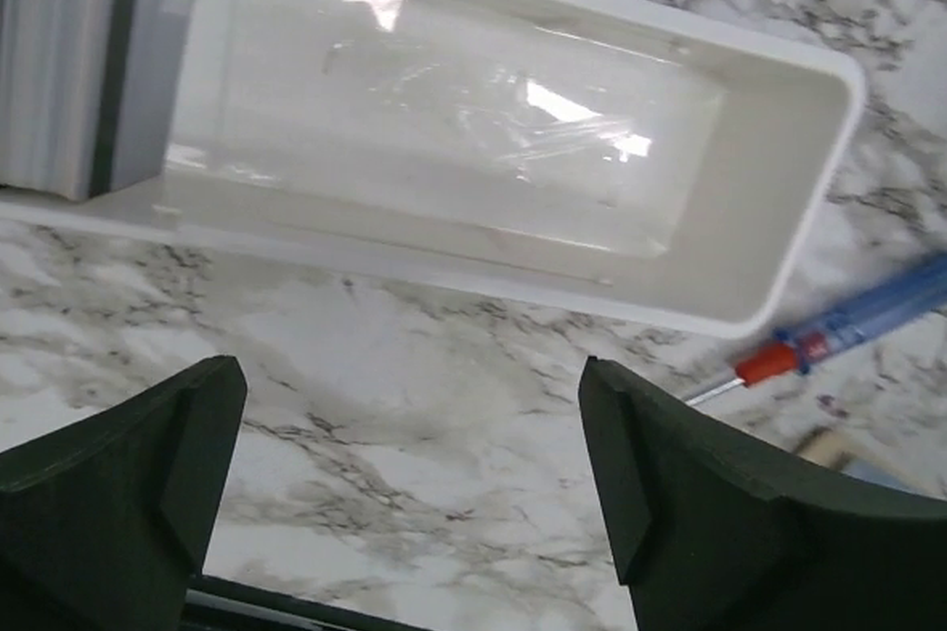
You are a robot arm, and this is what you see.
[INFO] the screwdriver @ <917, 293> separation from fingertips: 27.3 cm.
